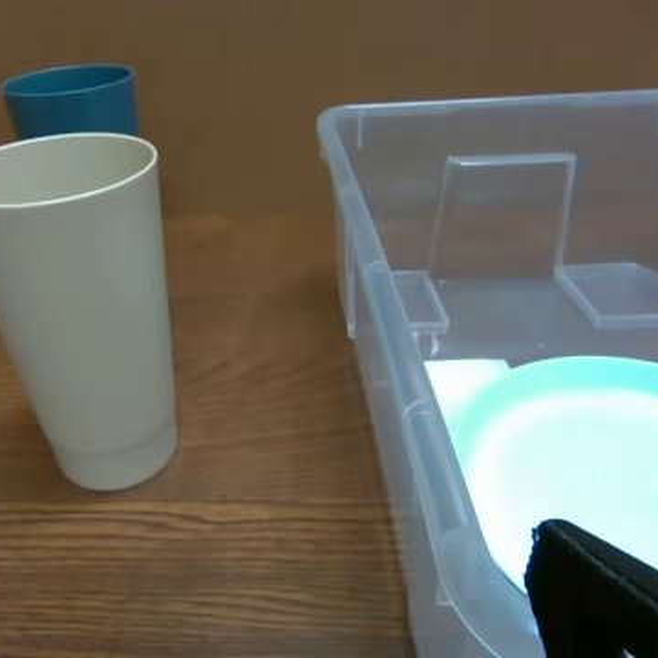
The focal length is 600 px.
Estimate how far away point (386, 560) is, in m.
0.271
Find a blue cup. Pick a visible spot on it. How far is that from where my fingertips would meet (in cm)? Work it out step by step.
Where the fingertips would meet: pixel (237, 541), depth ≈ 9.5 cm
Blue cup: pixel (72, 99), depth ≈ 37.0 cm
Ahead = object depth - fingertip depth = 37.0 - 9.5 = 27.5 cm
Right of the fingertips ≈ -10.6 cm
Down from the fingertips ≈ -17.9 cm
Distance = √(ahead² + right² + down²) = √(27.5² + (-10.6)² + (-17.9)²) = 34.5 cm
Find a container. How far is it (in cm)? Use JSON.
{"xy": [530, 209], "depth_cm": 43.1}
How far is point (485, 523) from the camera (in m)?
0.267
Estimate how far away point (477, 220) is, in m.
0.441
